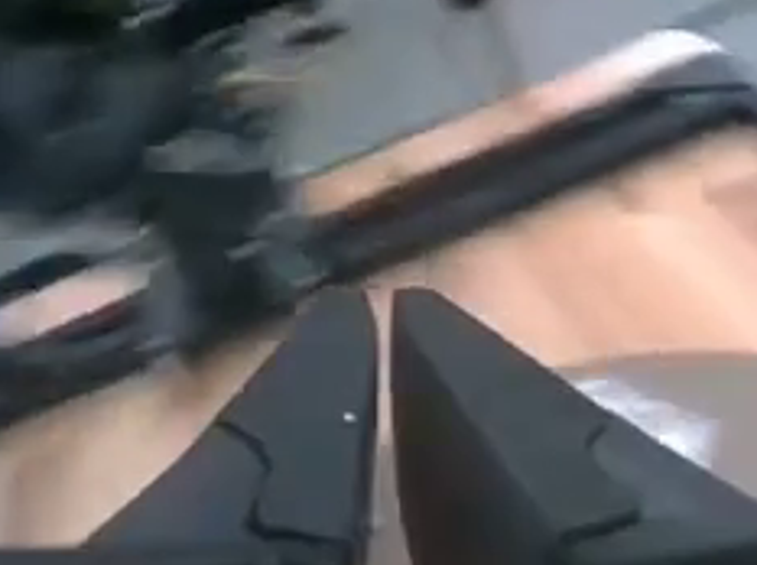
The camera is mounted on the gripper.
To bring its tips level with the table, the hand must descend 30.5 cm.
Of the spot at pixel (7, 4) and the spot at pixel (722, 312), the spot at pixel (722, 312) is lower.
